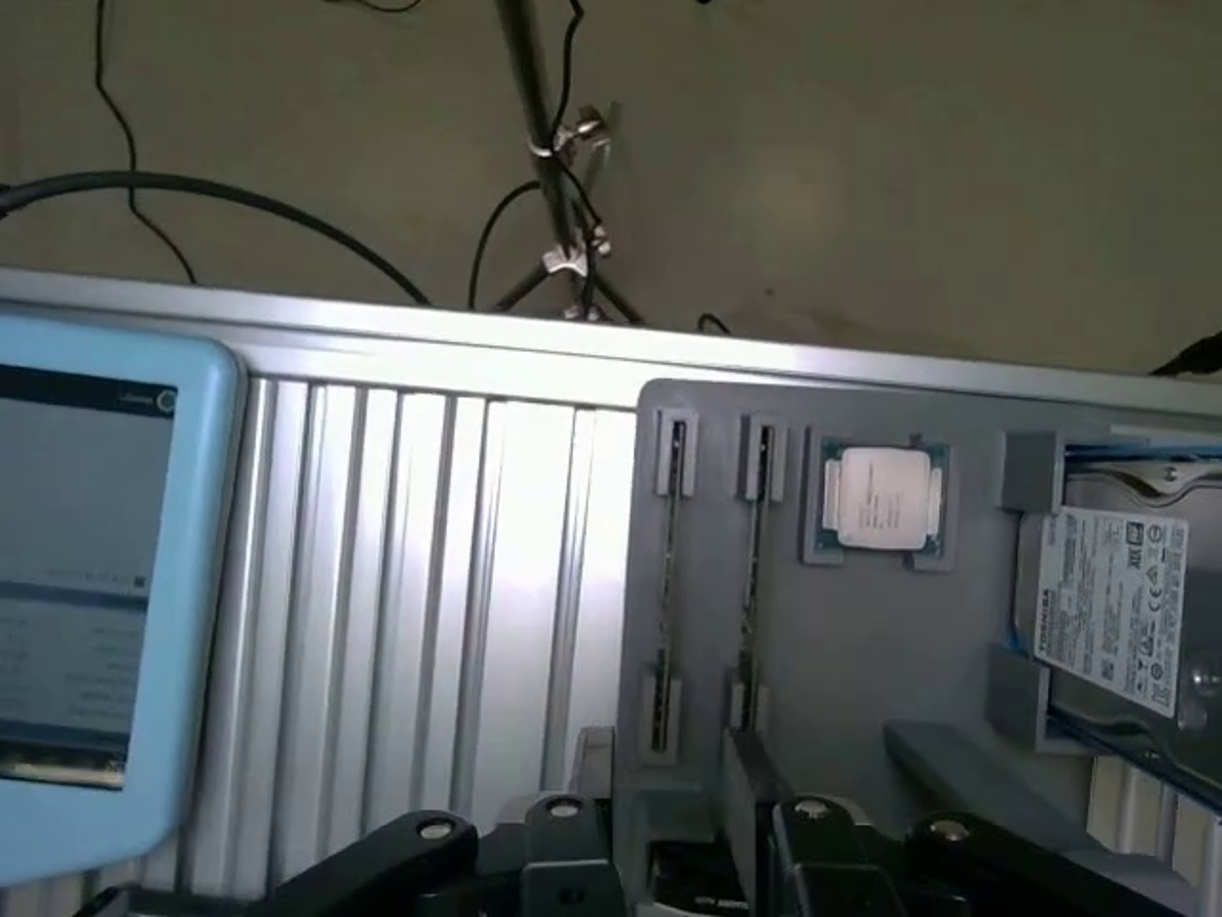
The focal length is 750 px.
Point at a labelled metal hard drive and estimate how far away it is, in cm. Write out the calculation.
Pixel: (1117, 581)
Opposite edges: (1117, 461), (1117, 753)
Size in the image = 753 − 461 = 292 px
True size ≈ 10.2 cm
Depth = focal length × true size ÷ size in the image = 750 × 10.2 ÷ 292 = 26.2 cm
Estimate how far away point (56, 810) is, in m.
0.294
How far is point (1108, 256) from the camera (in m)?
1.199
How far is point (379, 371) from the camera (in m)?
0.332
